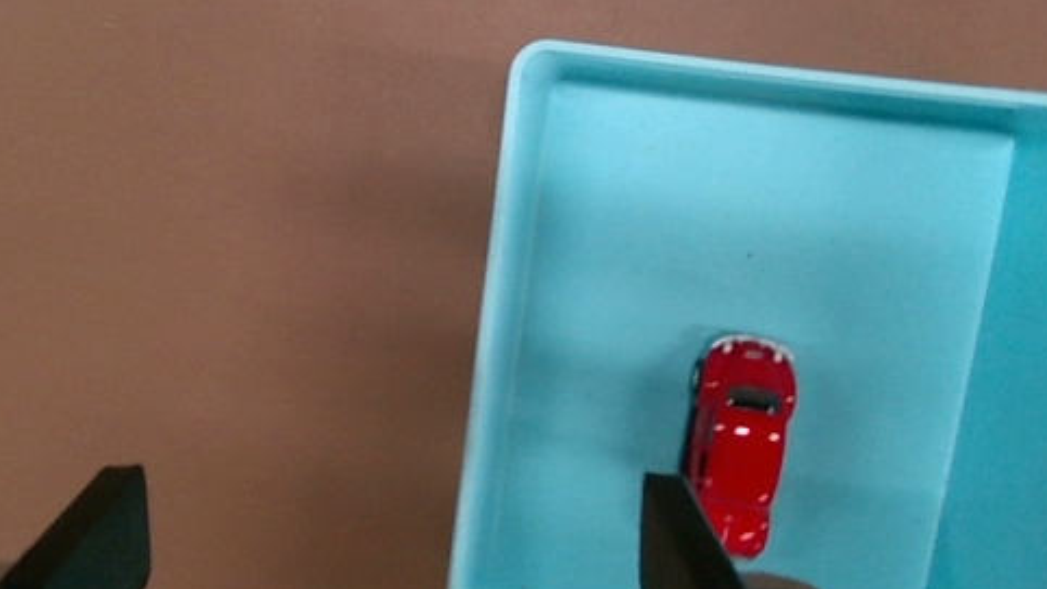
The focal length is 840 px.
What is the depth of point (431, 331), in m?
0.447
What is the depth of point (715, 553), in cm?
12.0
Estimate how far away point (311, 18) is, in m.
0.437
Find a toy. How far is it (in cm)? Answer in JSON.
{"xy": [743, 440], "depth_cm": 38.7}
